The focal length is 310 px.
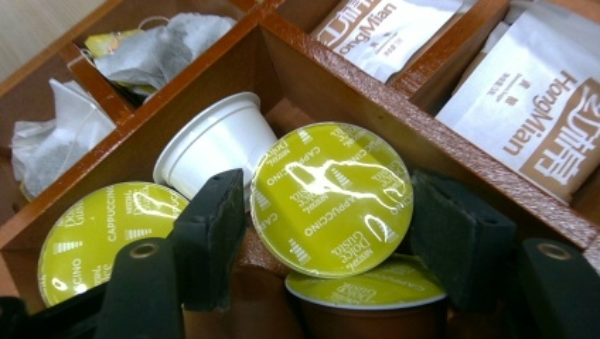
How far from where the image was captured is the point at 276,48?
0.119m

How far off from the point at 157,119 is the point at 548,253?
117 mm

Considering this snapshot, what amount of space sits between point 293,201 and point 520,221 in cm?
6.5

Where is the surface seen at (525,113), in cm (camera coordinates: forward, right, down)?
(9.6, 7.1, -1.8)

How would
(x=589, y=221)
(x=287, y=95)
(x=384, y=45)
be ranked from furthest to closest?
(x=287, y=95), (x=384, y=45), (x=589, y=221)

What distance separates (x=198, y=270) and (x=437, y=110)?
0.096 metres

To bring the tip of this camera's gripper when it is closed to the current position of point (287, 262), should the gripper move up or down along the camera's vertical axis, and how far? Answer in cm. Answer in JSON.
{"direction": "down", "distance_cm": 2.2}

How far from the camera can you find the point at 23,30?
224mm

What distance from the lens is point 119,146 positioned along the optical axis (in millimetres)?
108

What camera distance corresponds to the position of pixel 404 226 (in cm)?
8.3

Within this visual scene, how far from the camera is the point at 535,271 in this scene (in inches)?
2.15

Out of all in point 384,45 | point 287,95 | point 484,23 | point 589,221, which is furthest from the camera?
point 287,95

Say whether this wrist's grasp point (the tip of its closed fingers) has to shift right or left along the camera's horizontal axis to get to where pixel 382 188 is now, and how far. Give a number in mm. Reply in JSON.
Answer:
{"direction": "right", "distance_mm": 18}

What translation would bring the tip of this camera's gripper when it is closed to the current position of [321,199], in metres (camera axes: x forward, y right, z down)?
(-0.012, -0.002, 0.003)

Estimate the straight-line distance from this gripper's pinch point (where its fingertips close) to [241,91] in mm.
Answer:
54

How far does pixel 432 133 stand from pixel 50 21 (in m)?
0.276

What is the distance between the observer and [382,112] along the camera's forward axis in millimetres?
96

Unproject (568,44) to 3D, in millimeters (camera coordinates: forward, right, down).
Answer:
(98, 86, -40)

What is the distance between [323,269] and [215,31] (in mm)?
103

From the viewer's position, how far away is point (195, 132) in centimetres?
10.3

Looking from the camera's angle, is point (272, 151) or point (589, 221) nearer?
point (589, 221)

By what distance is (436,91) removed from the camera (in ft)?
0.339

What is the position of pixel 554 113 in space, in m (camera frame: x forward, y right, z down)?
(0.096, 0.080, -0.017)

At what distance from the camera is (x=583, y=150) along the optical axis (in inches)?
3.58

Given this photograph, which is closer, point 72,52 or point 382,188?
point 382,188

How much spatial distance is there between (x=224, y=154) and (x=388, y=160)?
55 millimetres

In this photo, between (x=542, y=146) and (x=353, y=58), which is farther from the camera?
(x=353, y=58)
